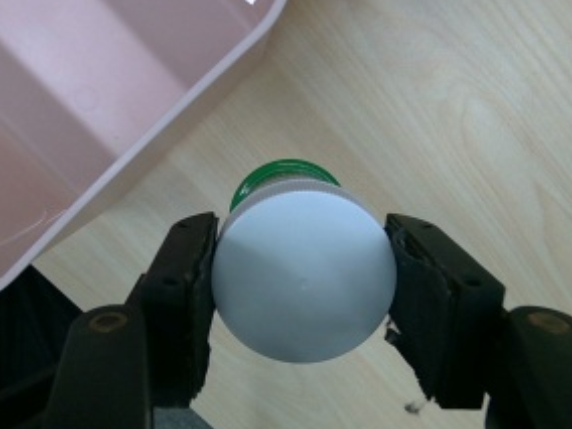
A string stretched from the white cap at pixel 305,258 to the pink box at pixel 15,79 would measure 22.6 centimeters.
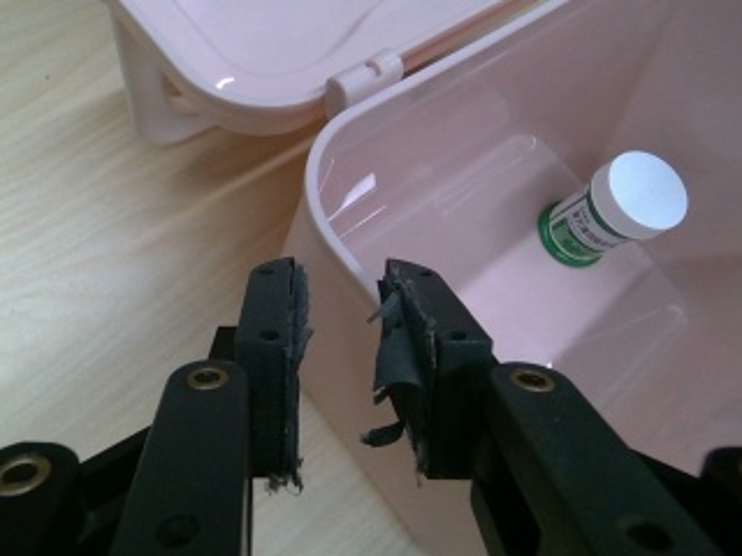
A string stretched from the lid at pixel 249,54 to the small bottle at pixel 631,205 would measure 18.2 centimeters.
